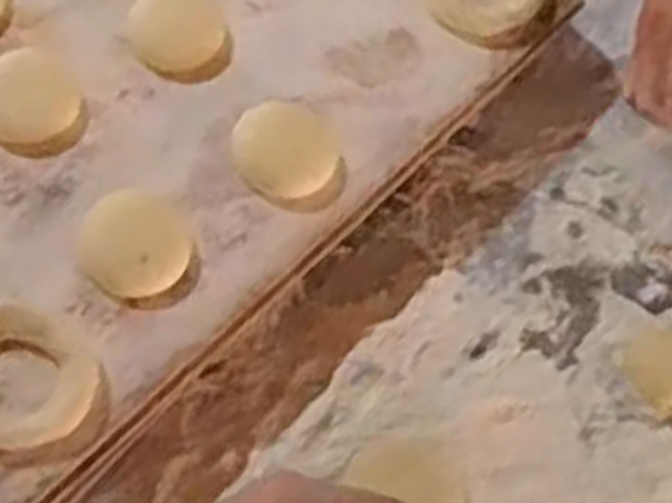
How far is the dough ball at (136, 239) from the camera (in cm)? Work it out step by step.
Opposite edges: (77, 249), (196, 249)
Real size: about 6.4 cm
Apparent size = 196 - 77 = 119 px
Focal length: about 1160 px
Depth = focal length * real size / apparent size = 1160 * 6.4 / 119 = 62.4 cm
